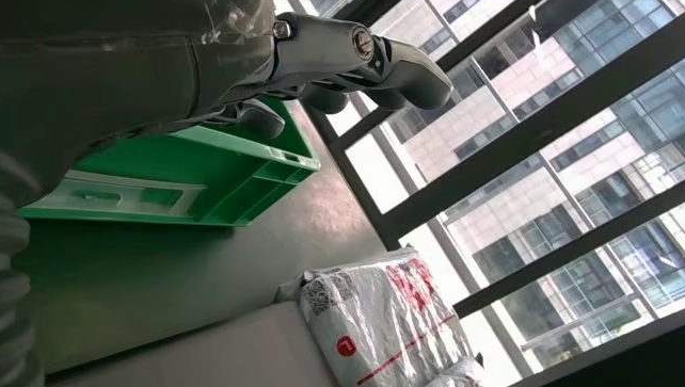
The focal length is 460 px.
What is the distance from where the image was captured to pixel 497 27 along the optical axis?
2.691m

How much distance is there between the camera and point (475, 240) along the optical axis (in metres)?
2.724

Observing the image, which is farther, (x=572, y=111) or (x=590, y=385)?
(x=572, y=111)

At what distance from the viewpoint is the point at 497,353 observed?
8.719 feet

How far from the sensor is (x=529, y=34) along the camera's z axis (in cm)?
262.5

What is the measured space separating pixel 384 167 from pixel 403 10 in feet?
3.373

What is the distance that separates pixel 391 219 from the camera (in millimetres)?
2873

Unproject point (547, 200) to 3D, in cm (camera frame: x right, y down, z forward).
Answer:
(113.0, 4.3, 254.8)

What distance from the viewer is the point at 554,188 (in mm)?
2536

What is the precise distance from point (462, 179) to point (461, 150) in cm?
18.7

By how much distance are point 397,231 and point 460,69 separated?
104.8 cm

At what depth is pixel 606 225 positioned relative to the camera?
2395 millimetres

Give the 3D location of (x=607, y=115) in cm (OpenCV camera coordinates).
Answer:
(138.3, -40.5, 242.9)

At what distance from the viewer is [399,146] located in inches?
115.59

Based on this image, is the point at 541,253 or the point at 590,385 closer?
the point at 590,385

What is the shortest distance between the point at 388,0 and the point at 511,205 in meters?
1.520

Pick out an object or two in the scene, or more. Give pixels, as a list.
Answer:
- parcel (391, 335)
